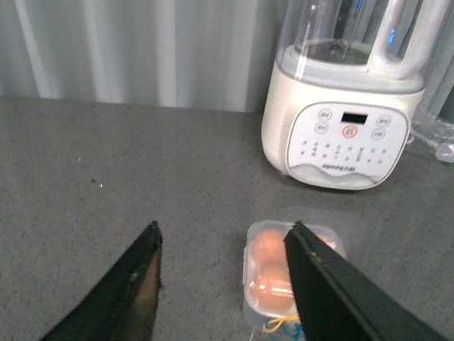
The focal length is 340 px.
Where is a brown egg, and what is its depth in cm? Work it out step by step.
Pixel: (272, 294)
Edge pixels: (266, 266), (275, 313)
Span in the image = √((275 − 266)² + (313 − 266)²) = 48 px
Real span ≈ 4.2 cm
Distance = focal length × real span / span in the image = 340 × 4.2 / 48 = 29.8 cm
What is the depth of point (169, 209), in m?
0.483
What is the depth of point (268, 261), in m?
0.327
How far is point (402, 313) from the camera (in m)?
0.064
